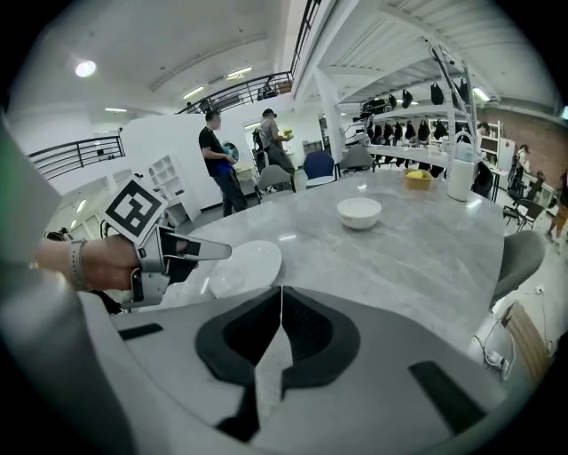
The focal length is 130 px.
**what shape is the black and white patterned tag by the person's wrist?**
it's square.

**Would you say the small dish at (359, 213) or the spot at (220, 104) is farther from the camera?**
The spot at (220, 104).

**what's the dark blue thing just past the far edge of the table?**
it's a chair.

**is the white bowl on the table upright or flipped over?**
it's sitting upright.

